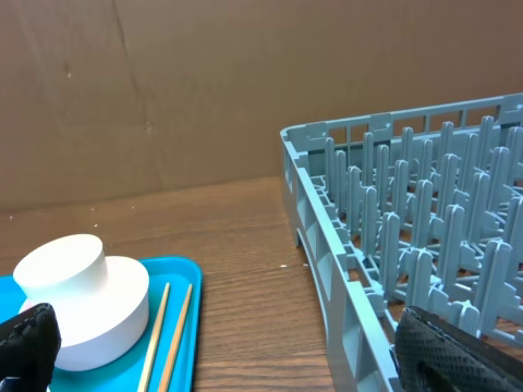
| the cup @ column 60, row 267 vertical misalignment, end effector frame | 0.111 m down. |
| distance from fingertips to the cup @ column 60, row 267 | 0.252 m. |
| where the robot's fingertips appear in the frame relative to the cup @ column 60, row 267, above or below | Below. |
